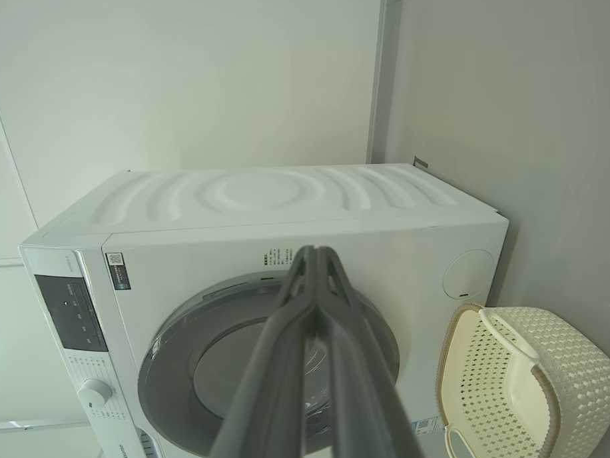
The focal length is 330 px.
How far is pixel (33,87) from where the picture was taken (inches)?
About 36in.

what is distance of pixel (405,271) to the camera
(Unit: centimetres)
About 58cm.

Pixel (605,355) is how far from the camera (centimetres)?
About 40cm.

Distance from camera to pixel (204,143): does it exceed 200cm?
No.

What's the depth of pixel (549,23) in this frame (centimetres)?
About 52cm.

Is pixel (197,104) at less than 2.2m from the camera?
Yes.

